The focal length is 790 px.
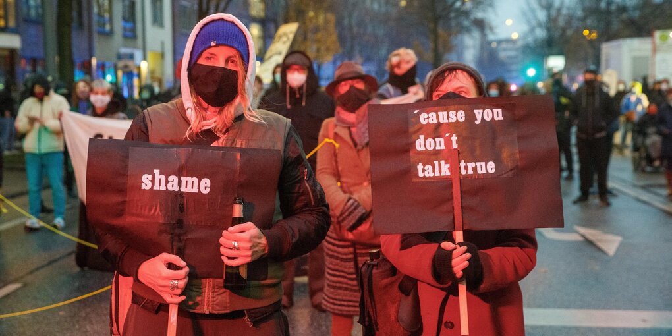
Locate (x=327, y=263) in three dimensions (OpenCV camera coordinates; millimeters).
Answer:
(-61, 656, 5434)

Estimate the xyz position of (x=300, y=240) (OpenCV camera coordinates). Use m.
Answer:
(-0.13, 0.26, 2.83)

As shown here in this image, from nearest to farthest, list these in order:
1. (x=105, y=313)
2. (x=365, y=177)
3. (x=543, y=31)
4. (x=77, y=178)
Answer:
(x=365, y=177) → (x=105, y=313) → (x=77, y=178) → (x=543, y=31)

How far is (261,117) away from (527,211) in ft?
3.52

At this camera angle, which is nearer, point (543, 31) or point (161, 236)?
point (161, 236)

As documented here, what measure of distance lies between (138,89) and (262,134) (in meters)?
39.5

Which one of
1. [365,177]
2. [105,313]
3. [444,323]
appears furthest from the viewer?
[105,313]

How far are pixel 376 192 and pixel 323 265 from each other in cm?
362

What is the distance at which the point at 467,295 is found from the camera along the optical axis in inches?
124

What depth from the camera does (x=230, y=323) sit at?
8.98 ft

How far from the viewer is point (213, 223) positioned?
2.63m

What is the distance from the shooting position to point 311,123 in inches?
306

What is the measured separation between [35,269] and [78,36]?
31.6 meters

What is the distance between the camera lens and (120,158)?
264cm

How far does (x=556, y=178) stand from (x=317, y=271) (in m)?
3.79

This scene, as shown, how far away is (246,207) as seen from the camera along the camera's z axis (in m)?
2.67

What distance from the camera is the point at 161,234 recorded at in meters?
2.63

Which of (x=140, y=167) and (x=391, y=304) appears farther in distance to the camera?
(x=391, y=304)

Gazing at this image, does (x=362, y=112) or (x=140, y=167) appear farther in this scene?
(x=362, y=112)

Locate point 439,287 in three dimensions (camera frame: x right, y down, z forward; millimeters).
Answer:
(409, 474, 3127)

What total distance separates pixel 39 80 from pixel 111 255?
8.53m

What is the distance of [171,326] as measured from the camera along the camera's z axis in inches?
104

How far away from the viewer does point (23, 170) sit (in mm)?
18516
